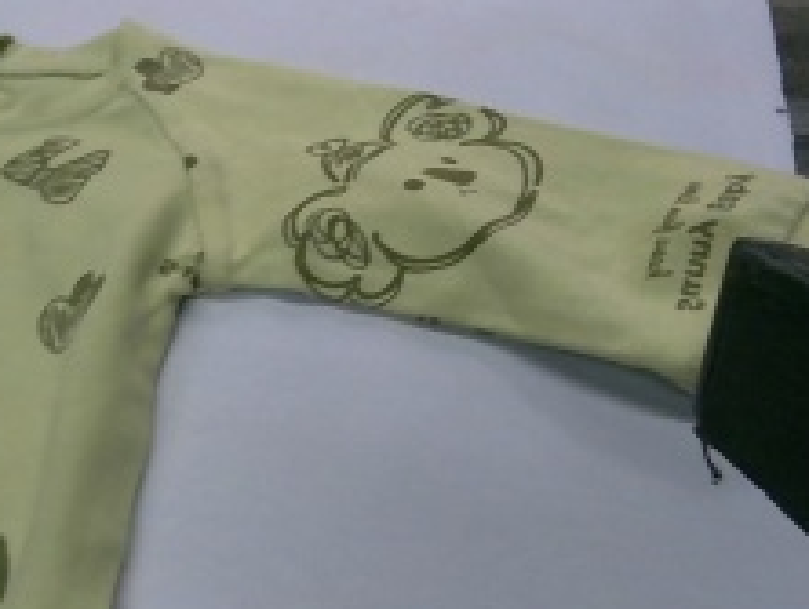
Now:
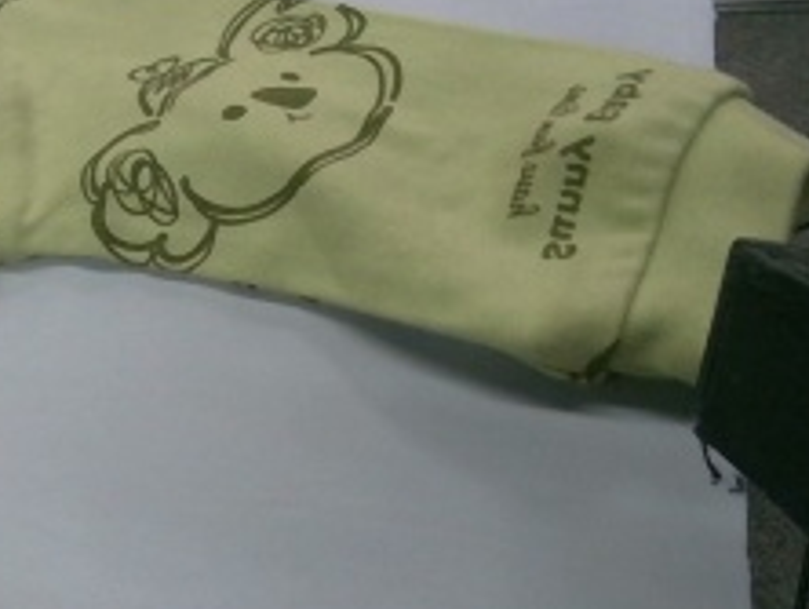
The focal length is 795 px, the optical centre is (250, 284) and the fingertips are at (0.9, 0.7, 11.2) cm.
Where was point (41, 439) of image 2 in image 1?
[261, 432]
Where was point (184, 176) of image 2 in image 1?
[374, 231]
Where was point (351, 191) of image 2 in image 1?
[524, 250]
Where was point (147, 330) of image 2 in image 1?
[343, 351]
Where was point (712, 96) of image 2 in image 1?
[808, 196]
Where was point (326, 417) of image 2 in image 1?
[508, 422]
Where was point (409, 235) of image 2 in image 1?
[574, 285]
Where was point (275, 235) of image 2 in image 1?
[456, 281]
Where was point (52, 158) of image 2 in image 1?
[248, 211]
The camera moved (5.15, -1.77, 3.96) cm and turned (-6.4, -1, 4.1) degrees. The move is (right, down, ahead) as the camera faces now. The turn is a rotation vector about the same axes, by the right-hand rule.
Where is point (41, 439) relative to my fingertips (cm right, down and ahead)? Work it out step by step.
Match in image 1: (261, 432)
Lens distortion: small
Corrected for the turn = (261, 432) rotated by (6.4, 1, -4.1) degrees = (282, 340)
Parallax in x = 282 − 41 = 241 px
Pixels from centre = 282 − 250 = 32 px
Depth = (focal length × move right − pixels from centre × move ahead) ÷ parallax = (795 × 5.15 − 32 × 3.96) ÷ 241 = (4094.25 − 126.72) ÷ 241 = 3967.53 ÷ 241 = 16.5 cm
Right of the camera = (x − centre x) × depth ÷ focal length = (41 − 250) × 16.5 ÷ 795 = -4.3 cm
Down from the camera = (y − centre y) × depth ÷ focal length = (439 − 284) × 16.5 ÷ 795 = 3.2 cm
Offset = (right, down, depth) − fingertips = (-4.3, 3.2, 16.5) − (0.9, 0.7, 11.2) = (-5.2, 2.5, 5.3) cm
If I closed now, would that point be between the fingertips? no
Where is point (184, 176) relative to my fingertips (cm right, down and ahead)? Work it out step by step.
Match in image 1: (374, 231)
Lens distortion: small
Corrected for the turn = (374, 231) rotated by (6.4, 1, -4.1) degrees = (383, 131)
Parallax in x = 383 − 184 = 199 px
Pixels from centre = 383 − 250 = 133 px
Depth = (focal length × move right − pixels from centre × move ahead) ÷ parallax = (795 × 5.15 − 133 × 3.96) ÷ 199 = (4094.25 − 526.68) ÷ 199 = 3567.57 ÷ 199 = 17.9 cm
Right of the camera = (x − centre x) × depth ÷ focal length = (184 − 250) × 17.9 ÷ 795 = -1.5 cm
Down from the camera = (y − centre y) × depth ÷ focal length = (176 − 284) × 17.9 ÷ 795 = -2.4 cm
Offset = (right, down, depth) − fingertips = (-1.5, -2.4, 17.9) − (0.9, 0.7, 11.2) = (-2.4, -3.1, 6.7) cm
If I closed now, would that point be between the fingertips? no
